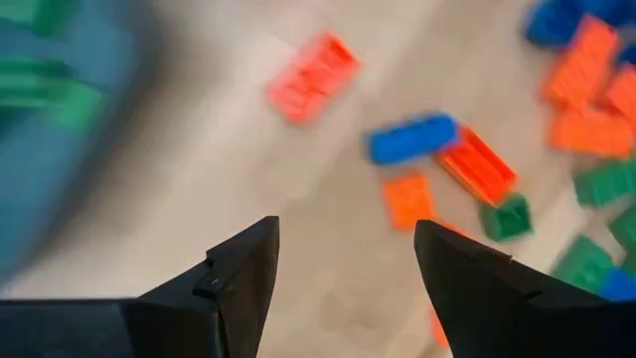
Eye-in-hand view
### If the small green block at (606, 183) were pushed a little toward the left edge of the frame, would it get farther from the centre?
no

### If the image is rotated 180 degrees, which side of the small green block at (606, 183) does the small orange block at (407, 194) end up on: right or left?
right

